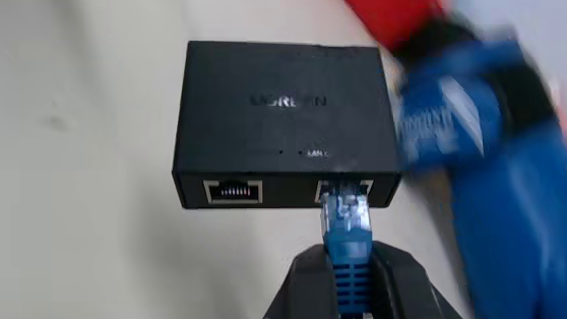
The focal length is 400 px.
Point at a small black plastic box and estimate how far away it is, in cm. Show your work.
Pixel: (281, 120)
Opposite edges: (178, 125), (393, 125)
Size in pixels = 393 - 178 = 215 px
Physical size ≈ 5.6 cm
Distance from the camera = focal length * physical size / size in pixels = 400 * 5.6 / 215 = 10.4 cm
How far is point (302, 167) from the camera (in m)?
0.101
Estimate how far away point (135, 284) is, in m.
0.149
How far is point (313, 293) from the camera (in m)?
0.071
